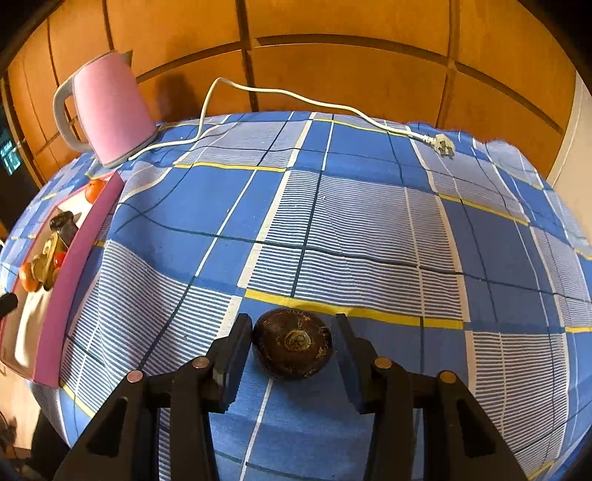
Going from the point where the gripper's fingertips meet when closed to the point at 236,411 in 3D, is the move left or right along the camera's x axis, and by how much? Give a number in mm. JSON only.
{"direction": "left", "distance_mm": 32}

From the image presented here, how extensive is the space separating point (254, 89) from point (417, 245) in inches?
13.94

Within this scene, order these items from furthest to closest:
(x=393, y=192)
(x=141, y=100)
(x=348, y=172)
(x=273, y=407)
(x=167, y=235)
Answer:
(x=141, y=100), (x=348, y=172), (x=393, y=192), (x=167, y=235), (x=273, y=407)

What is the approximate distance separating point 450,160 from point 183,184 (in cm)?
37.8

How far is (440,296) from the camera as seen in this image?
144 mm

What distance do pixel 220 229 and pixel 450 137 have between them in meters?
0.442

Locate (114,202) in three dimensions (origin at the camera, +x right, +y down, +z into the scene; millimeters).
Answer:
(-245, -77, 237)

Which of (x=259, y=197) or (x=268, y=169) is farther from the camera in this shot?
(x=268, y=169)

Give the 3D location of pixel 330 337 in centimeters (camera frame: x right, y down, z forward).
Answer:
(2.1, 4.3, 11.6)

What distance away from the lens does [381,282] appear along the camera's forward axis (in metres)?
0.156

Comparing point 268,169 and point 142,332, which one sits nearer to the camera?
point 142,332

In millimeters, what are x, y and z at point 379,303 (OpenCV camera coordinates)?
(60, 31, 146)

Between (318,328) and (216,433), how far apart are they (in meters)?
0.087

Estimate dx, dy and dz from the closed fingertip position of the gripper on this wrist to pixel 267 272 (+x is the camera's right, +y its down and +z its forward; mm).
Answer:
(-19, -26, 37)

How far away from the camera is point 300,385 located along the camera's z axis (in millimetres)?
116

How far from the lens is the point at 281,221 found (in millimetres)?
197

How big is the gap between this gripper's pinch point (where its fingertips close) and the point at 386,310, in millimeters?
64

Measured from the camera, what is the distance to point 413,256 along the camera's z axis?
167mm

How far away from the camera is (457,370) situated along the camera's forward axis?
0.108 m

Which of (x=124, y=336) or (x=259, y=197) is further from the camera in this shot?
(x=259, y=197)

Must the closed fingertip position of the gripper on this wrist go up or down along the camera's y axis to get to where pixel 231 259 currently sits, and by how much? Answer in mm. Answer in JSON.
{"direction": "up", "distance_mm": 35}

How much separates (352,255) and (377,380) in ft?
0.371

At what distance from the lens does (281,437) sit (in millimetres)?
96

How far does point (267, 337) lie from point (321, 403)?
1.97 inches

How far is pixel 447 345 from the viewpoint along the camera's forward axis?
0.120 m

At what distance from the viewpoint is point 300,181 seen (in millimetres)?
229

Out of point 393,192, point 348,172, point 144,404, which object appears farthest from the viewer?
point 348,172
